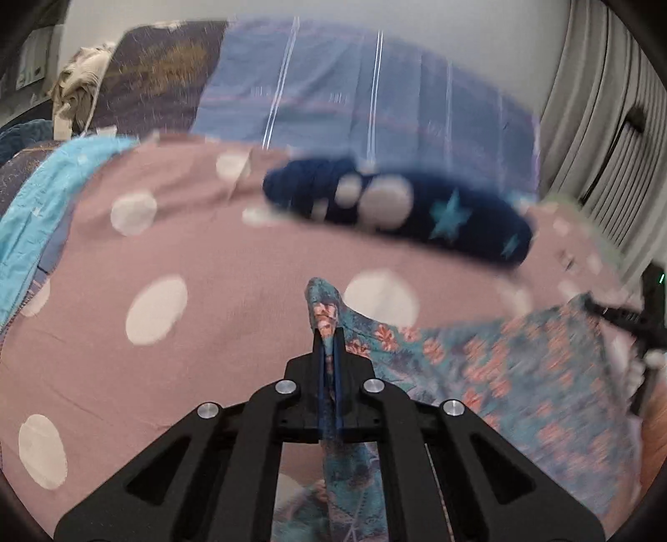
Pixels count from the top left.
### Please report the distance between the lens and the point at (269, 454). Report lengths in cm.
5.2

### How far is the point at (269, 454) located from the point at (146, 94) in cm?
97.9

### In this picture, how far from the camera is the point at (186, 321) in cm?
17.1

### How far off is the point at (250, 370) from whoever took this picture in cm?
15.2

